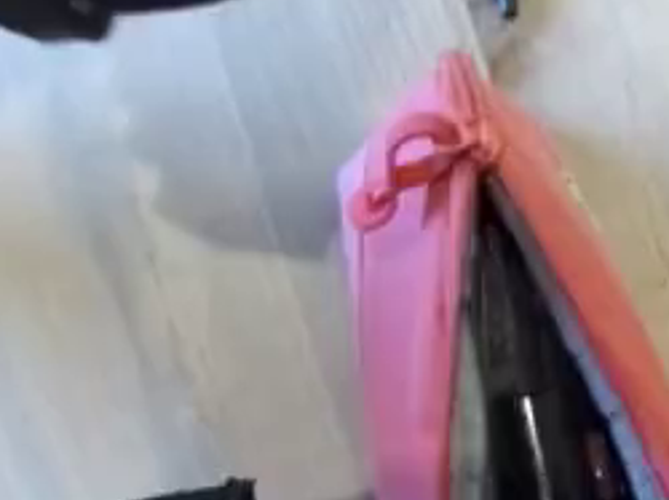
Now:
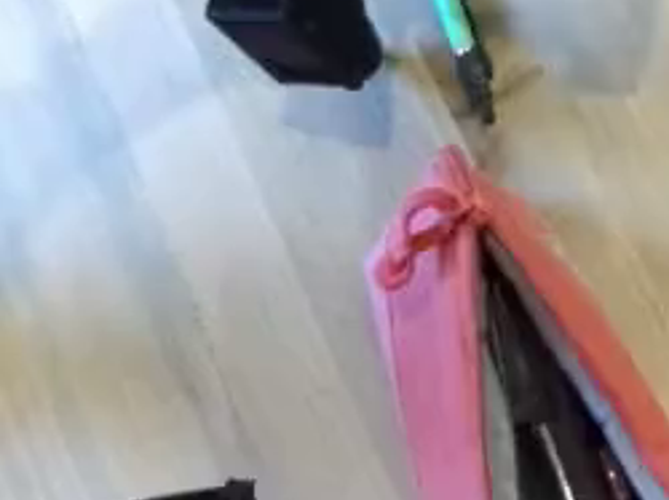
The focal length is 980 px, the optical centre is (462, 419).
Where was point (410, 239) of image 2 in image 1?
[396, 172]
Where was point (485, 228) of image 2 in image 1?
[488, 170]
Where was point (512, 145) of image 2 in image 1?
[533, 51]
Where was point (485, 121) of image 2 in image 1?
[504, 15]
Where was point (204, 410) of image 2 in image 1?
[136, 323]
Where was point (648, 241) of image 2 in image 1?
out of view
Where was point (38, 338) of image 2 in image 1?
out of view
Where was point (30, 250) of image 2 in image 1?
out of view
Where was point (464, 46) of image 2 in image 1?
out of view
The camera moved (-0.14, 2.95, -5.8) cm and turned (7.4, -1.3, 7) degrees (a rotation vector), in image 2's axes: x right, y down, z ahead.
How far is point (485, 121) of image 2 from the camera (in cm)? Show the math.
Same point in image 1: (504, 15)
Lens distortion: small
Without the rotation = (504, 15) rotated by (-7.4, 1.3, -7) degrees = (484, 153)
Shift in y = 153 - 121 = 32 px
Pixels from centre = 153 - 419 = -266 px
Depth = (focal length · move down - pixels from centre · move ahead) / shift = (980 · 2.95 - (-266) · (-5.8)) / 32 = (2891 - 1542.8) / 32 = 1348.2 / 32 = 42.1 cm
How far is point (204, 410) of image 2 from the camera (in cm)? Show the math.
Same point in image 1: (136, 323)
Lens distortion: small
Without the rotation = (136, 323) rotated by (-7.4, 1.3, -7) degrees = (160, 489)
Shift in y = 489 - 410 = 79 px
Pixels from centre = 489 - 419 = 70 px
Depth = (focal length · move down - pixels from centre · move ahead) / shift = (980 · 2.95 - 70 · (-5.8)) / 79 = (2891 - (-406)) / 79 = 3297 / 79 = 41.7 cm
